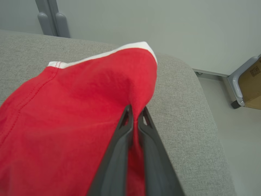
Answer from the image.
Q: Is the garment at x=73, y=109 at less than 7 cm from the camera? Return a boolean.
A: False
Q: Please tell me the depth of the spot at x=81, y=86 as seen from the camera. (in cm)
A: 15.0 cm
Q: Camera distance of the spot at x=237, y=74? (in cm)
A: 74.2 cm
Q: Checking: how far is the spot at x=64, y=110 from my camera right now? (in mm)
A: 147 mm
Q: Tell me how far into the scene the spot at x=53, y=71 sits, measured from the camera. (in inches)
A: 6.8 in
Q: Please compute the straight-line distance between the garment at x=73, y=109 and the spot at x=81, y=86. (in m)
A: 0.027 m
